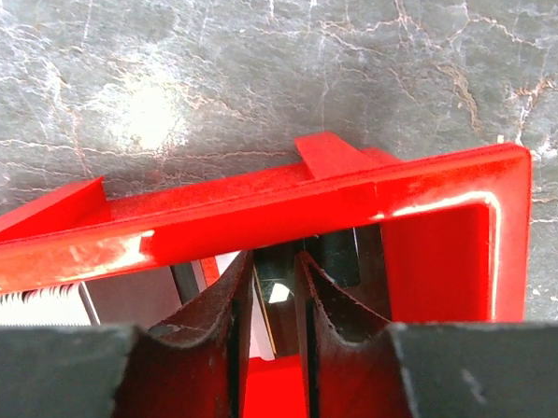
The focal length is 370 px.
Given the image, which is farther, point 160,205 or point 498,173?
point 160,205

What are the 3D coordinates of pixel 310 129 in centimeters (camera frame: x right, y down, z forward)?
(1.3, -3.1, 14.5)

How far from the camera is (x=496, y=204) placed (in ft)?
0.237

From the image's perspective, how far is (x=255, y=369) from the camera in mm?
173

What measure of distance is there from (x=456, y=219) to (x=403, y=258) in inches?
1.91

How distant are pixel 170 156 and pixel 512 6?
14.0 cm

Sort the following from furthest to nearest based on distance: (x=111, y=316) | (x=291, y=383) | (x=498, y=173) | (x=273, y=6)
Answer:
(x=291, y=383), (x=273, y=6), (x=111, y=316), (x=498, y=173)

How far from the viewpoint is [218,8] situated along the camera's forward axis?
0.430ft

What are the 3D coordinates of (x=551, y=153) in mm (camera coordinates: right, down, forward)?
(114, -23, 152)

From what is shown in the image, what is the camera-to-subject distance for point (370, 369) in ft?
0.133

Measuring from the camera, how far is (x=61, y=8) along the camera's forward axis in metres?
0.129

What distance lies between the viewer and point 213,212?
72 mm

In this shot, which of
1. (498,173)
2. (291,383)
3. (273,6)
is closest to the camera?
(498,173)

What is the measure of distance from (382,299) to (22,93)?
16.8 centimetres

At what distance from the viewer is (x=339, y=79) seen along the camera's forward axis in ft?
0.458

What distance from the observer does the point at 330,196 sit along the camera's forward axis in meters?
0.070

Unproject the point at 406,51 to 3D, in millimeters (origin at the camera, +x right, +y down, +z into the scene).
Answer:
(48, -59, 138)

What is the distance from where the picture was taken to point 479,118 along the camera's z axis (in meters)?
0.146

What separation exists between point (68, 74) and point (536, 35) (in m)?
0.176

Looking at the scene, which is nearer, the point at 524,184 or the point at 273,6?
the point at 524,184

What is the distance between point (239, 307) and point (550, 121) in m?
0.146

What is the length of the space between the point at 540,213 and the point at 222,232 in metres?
0.154
